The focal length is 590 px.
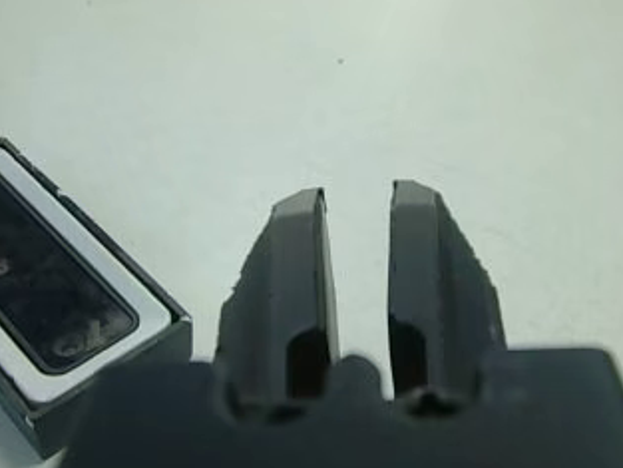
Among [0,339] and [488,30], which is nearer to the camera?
[0,339]

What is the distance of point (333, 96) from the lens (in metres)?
0.32

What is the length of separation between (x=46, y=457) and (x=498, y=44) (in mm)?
356

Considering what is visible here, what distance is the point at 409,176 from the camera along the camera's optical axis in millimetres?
276

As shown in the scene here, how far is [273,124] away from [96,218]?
9.7cm

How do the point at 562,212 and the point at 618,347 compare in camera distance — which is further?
the point at 562,212

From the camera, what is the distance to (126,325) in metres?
0.18

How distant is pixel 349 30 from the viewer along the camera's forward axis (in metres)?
0.37

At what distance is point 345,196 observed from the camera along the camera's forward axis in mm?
260

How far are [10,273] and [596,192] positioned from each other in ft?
0.85

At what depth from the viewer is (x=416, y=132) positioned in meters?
0.30

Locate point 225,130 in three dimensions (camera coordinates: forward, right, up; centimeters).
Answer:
(28.1, -4.0, 4.9)

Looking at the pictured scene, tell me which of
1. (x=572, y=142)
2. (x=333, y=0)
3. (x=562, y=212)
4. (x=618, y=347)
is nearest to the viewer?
(x=618, y=347)

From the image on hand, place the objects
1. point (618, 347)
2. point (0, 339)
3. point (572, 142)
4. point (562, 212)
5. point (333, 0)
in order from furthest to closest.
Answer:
point (333, 0) > point (572, 142) > point (562, 212) > point (618, 347) > point (0, 339)

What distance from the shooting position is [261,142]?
278 mm

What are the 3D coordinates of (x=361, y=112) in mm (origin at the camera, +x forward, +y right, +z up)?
(308, 26, 64)

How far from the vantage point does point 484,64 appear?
369mm

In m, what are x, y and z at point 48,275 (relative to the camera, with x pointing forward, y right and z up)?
(0.184, -0.077, -0.012)

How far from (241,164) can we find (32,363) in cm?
12.8

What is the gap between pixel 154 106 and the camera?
0.29 meters

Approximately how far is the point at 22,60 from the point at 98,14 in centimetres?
5.9

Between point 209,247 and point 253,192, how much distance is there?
0.121 feet

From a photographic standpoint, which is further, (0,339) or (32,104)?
(32,104)
